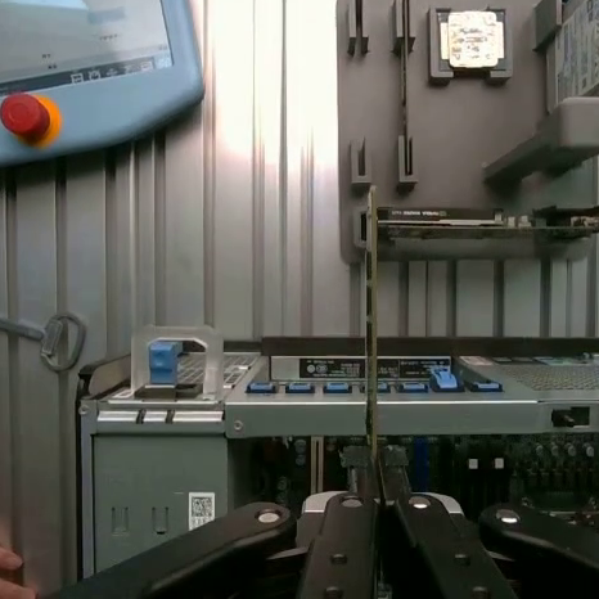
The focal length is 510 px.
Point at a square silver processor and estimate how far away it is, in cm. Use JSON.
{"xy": [473, 32], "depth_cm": 39.4}
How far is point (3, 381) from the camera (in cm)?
40.6
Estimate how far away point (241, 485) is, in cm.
29.3
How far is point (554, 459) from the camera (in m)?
0.406
